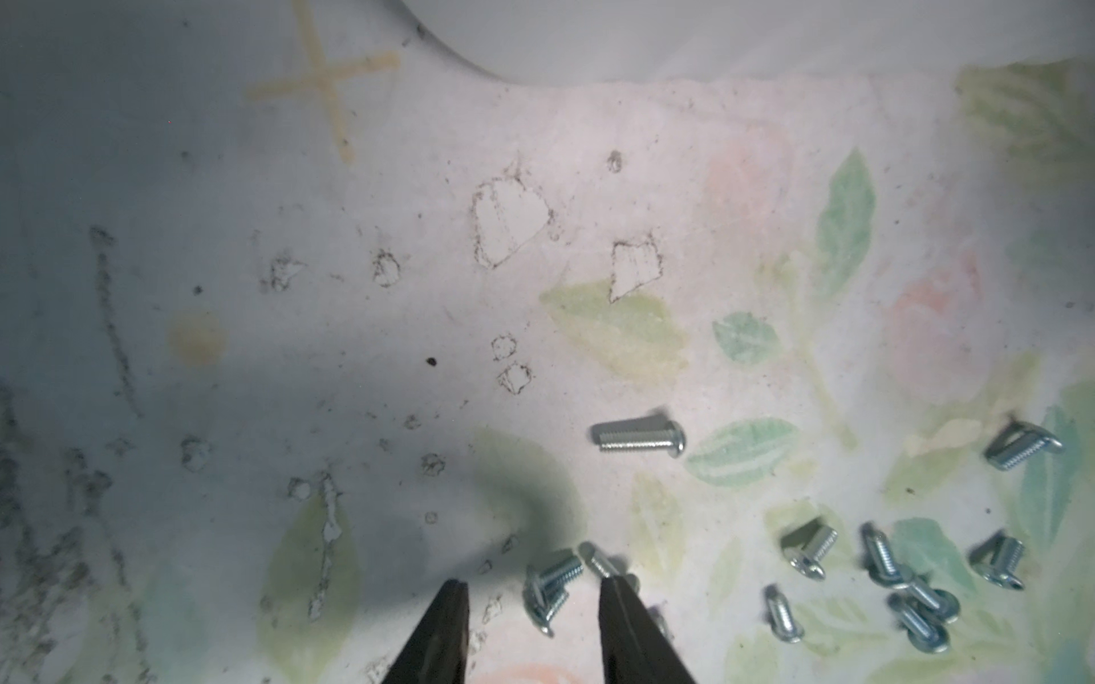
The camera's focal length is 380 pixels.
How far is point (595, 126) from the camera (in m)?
0.10
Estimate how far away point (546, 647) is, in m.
0.12
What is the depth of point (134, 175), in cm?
8.3
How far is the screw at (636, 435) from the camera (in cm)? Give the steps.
True span ≈ 2.3 cm
Edge pixels: (601, 432), (685, 440)
Span in pixels = √((685 − 601)² + (440 − 432)²) = 84 px
Distance = focal length × true span / span in pixels = 380 × 2.3 / 84 = 10.4 cm
